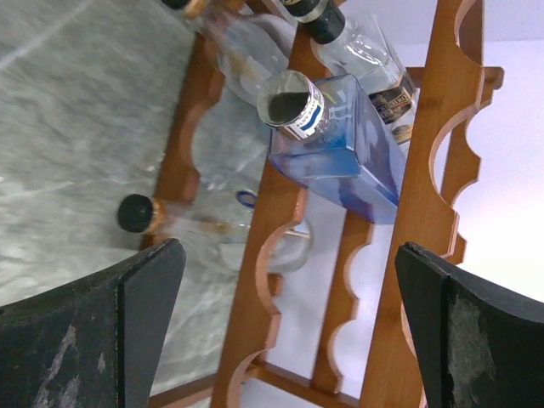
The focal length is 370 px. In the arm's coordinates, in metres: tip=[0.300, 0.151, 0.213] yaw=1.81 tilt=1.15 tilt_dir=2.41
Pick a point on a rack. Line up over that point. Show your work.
Rack: pixel (424, 144)
Where the gripper would land: (21, 183)
Offset right in the image ≈ 0.135 m
Offset up in the image ≈ 0.024 m
Image right, in the arm's axes = (cos(yaw), sin(yaw)) = (cos(1.81), sin(1.81)) = (-0.237, 0.972)
Image up, in the arm's axes = (-sin(yaw), cos(yaw)) = (-0.972, -0.237)
Move = offset right × image right + offset up × image up = 0.135 × (-0.237, 0.972) + 0.024 × (-0.972, -0.237) = (-0.055, 0.126) m
New position = tip + move = (0.300, 0.151) + (-0.055, 0.126) = (0.245, 0.277) m
Distance to move = √((-0.055)² + 0.126²) = 0.137 m
Lined up before the move (within 0.02 m)? 0.137 ≥ 0.02, so no
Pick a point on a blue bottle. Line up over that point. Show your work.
Blue bottle: pixel (336, 140)
Where the gripper would land: (21, 183)
Offset right in the image ≈ 0.089 m
Offset up in the image ≈ 0.030 m
Image right, in the arm's axes = (cos(yaw), sin(yaw)) = (cos(1.81), sin(1.81)) = (-0.237, 0.972)
Image up, in the arm's axes = (-sin(yaw), cos(yaw)) = (-0.972, -0.237)
Move = offset right × image right + offset up × image up = 0.089 × (-0.237, 0.972) + 0.030 × (-0.972, -0.237) = (-0.050, 0.079) m
New position = tip + move = (0.300, 0.151) + (-0.050, 0.079) = (0.250, 0.230) m
Distance to move = √((-0.050)² + 0.079²) = 0.093 m
Lined up before the move (within 0.02 m)? 0.093 ≥ 0.02, so no
